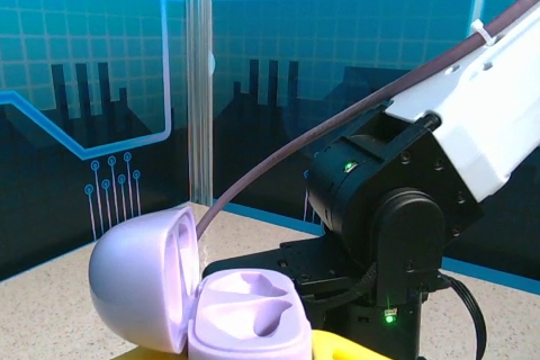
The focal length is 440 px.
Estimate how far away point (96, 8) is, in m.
0.701
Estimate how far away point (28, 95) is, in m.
0.638
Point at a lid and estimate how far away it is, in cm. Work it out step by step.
Position in the image: (144, 271)
Opposite edges: (141, 216), (148, 348)
Size in pixels = sqrt((148 - 141)^2 + (348 - 216)^2) = 132 px
True size: about 2.2 cm
Depth = focal length * true size / size in pixels = 440 * 2.2 / 132 = 7.3 cm
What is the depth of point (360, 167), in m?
0.215
